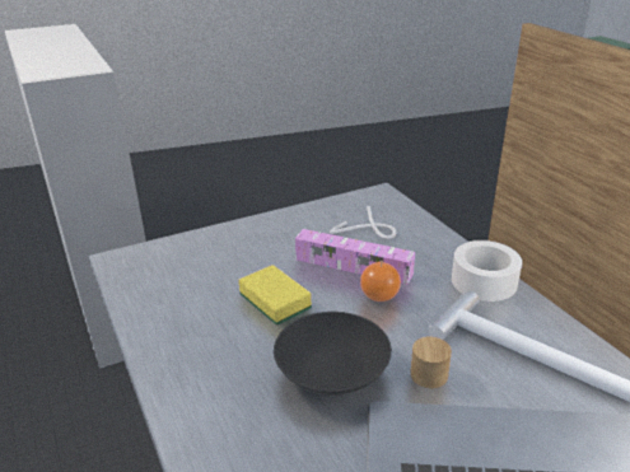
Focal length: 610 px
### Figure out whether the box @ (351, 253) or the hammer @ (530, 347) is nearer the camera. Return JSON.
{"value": "hammer"}

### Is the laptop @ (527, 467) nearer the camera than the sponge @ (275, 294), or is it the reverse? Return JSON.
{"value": "laptop"}

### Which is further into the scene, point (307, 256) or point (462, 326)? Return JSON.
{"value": "point (307, 256)"}

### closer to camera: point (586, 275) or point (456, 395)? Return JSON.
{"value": "point (456, 395)"}

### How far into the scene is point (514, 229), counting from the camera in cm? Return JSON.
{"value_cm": 150.6}

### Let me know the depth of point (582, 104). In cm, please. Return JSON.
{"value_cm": 123.0}

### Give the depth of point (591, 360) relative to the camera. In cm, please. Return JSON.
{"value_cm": 84.4}

